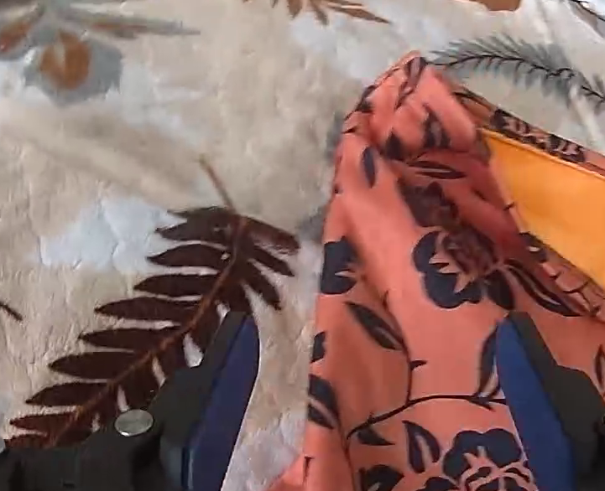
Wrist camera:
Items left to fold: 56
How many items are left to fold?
There are 56 items left to fold.
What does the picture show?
A gripper with two blue-tipped fingers is over an orange fabric item with a dark floral pattern, lying on a cream cloth printed with leaves.
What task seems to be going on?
Handling or folding fabric
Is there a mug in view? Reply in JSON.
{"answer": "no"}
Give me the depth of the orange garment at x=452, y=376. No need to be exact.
208 millimetres
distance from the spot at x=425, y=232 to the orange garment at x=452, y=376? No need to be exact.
64 millimetres
